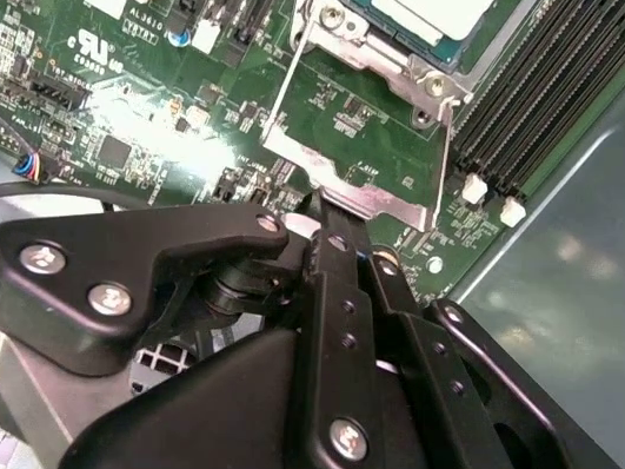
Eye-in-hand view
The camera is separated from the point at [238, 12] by 164 millimeters.
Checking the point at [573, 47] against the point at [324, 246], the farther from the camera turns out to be the point at [573, 47].
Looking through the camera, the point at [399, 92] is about 181 millimeters away.
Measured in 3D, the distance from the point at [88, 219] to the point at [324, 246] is 57 millimeters.
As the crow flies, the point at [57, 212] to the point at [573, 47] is 226 millimeters.
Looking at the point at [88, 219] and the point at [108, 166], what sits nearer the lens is the point at [88, 219].
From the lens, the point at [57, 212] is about 210 millimeters away.
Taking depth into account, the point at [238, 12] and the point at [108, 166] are 80 millimeters apart.
